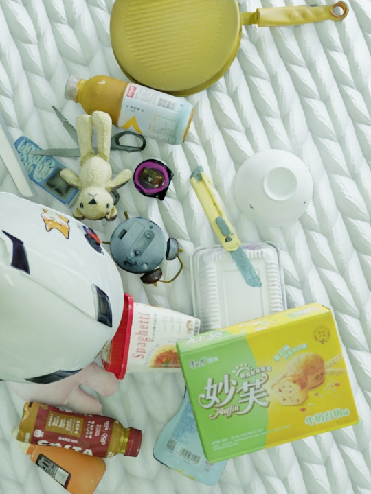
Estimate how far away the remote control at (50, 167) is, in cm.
95.1
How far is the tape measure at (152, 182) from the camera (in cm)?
93.7
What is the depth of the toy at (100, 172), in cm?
90.1
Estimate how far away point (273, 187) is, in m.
0.887
